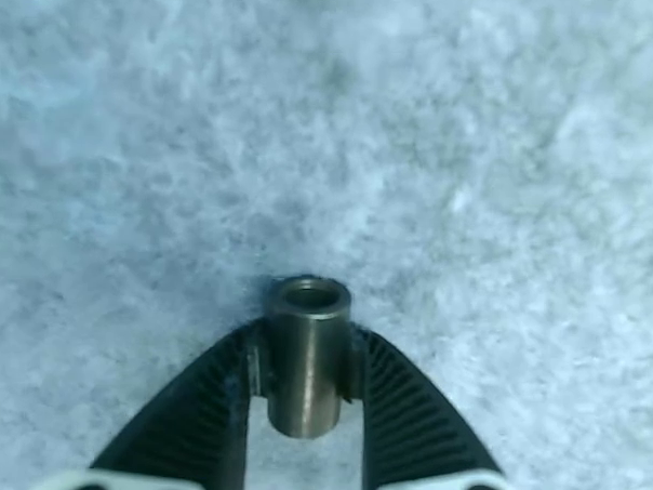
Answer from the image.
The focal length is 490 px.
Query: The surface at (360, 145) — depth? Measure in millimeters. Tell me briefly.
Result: Measured from the camera, the surface at (360, 145) is 102 mm away.
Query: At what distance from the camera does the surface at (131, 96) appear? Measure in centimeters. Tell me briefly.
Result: Measured from the camera, the surface at (131, 96) is 9.9 cm away.
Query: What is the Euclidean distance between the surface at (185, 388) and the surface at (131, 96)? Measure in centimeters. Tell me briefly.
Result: The 3D distance between the surface at (185, 388) and the surface at (131, 96) comes to 5.9 cm.
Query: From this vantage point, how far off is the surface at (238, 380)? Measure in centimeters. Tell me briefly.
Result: From the lens, the surface at (238, 380) is about 10.0 cm away.
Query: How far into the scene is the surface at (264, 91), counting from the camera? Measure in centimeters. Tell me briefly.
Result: The estimated depth of the surface at (264, 91) from the camera is 9.7 cm.
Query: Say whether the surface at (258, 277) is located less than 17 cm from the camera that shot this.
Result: yes
